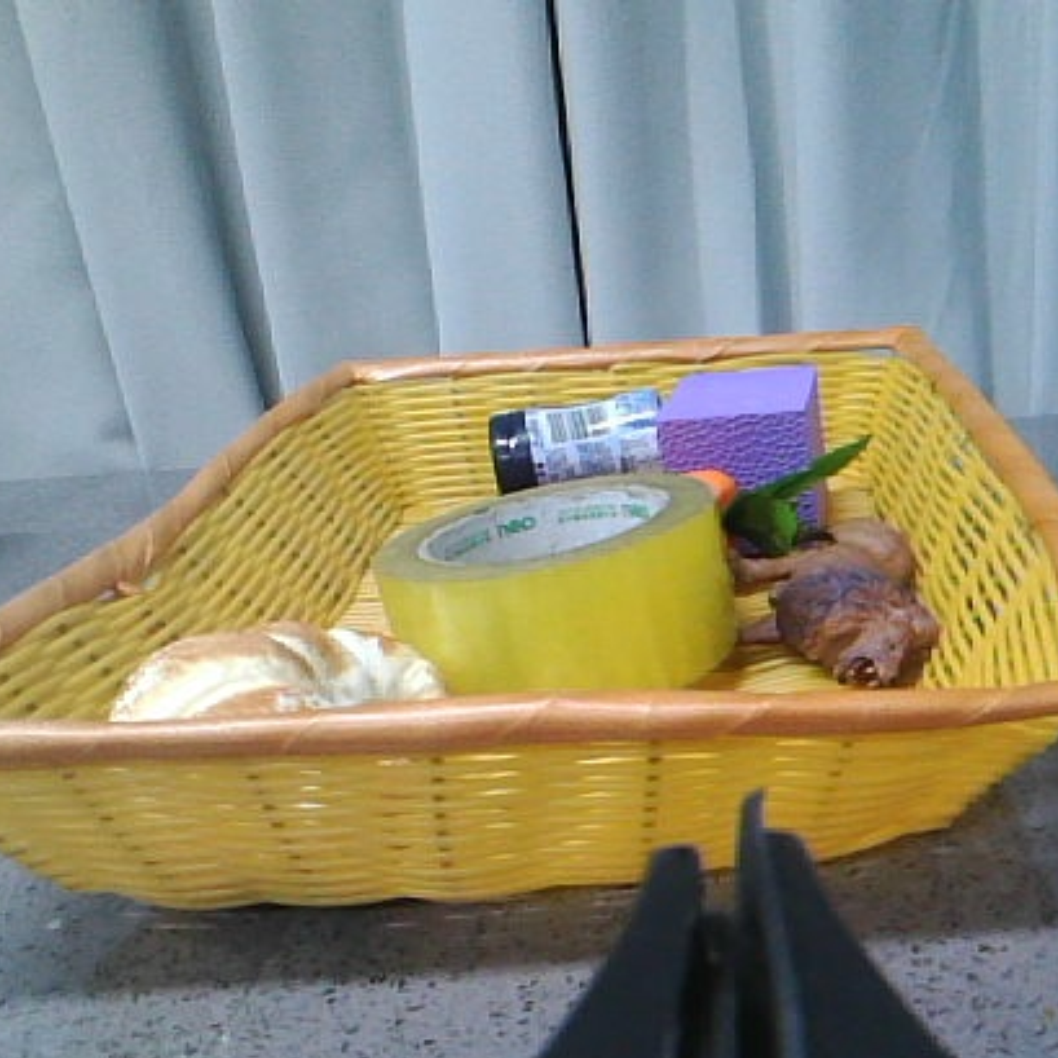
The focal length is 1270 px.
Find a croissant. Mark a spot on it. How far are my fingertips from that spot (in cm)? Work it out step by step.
Where the fingertips would meet: pixel (738, 940), depth ≈ 11.7 cm
Croissant: pixel (285, 666), depth ≈ 32.1 cm
Ahead = object depth - fingertip depth = 32.1 - 11.7 = 20.4 cm
Right of the fingertips ≈ -10.8 cm
Down from the fingertips ≈ -1.3 cm
Distance = sqrt(ahead^2 + right^2 + down^2) = sqrt(20.4^2 + (-10.8)^2 + (-1.3)^2) = 23.1 cm
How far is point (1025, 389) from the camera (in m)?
0.762
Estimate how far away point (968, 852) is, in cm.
31.9
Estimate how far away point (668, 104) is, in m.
0.718
